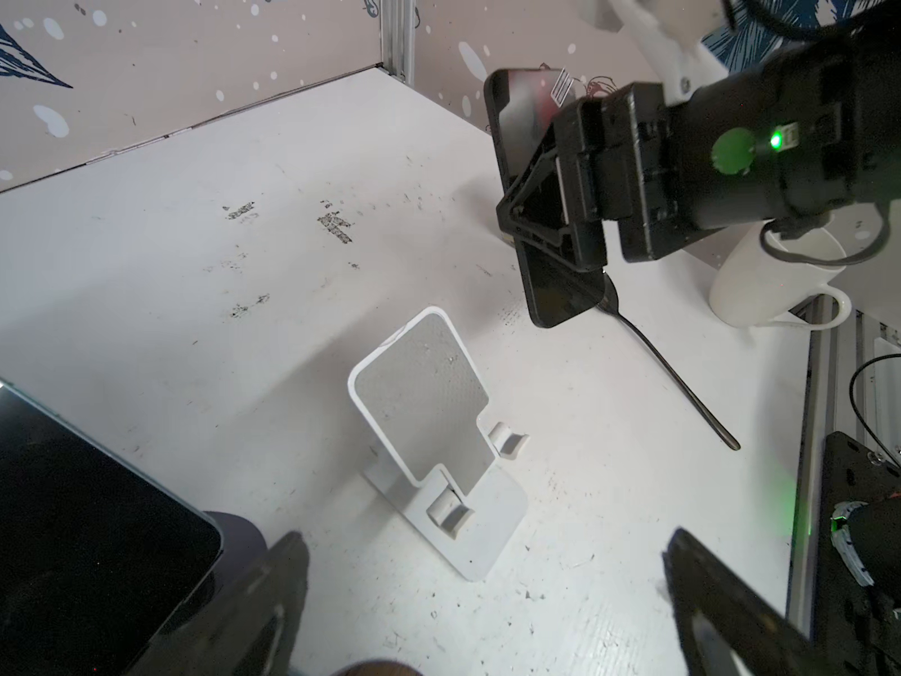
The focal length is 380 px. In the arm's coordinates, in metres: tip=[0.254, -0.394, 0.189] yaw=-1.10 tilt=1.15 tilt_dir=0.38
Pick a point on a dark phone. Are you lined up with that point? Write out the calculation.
Dark phone: pixel (525, 94)
Where the gripper would land, going straight down: (427, 609)
Offset right in the picture: about 0.023 m
Offset up in the picture: about 0.227 m
Picture right, in the arm's axes = (cos(yaw), sin(yaw)) = (cos(-1.10), sin(-1.10)) = (0.454, -0.891)
Picture up, in the arm's axes = (-sin(yaw), cos(yaw)) = (0.891, 0.454)
Move = offset right * picture right + offset up * picture up = 0.023 * (0.454, -0.891) + 0.227 * (0.891, 0.454) = (0.213, 0.083) m
Target = tip + move = (0.254, -0.394) + (0.213, 0.083) = (0.467, -0.311) m
Length of the move = sqrt(0.213^2 + 0.083^2) = 0.229 m
Lined up (within 0.02 m)? 0.229 >= 0.02, so no
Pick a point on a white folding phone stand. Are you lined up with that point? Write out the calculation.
White folding phone stand: pixel (416, 390)
Where the gripper would land, going straight down: (427, 609)
Offset right in the picture: about -0.022 m
Offset up in the picture: about 0.078 m
Picture right, in the arm's axes = (cos(yaw), sin(yaw)) = (cos(-1.10), sin(-1.10)) = (0.454, -0.891)
Picture up, in the arm's axes = (-sin(yaw), cos(yaw)) = (0.891, 0.454)
Move = offset right * picture right + offset up * picture up = -0.022 * (0.454, -0.891) + 0.078 * (0.891, 0.454) = (0.060, 0.055) m
Target = tip + move = (0.254, -0.394) + (0.060, 0.055) = (0.314, -0.339) m
Length of the move = sqrt(0.060^2 + 0.055^2) = 0.081 m
Lined up (within 0.02 m)? 0.081 >= 0.02, so no
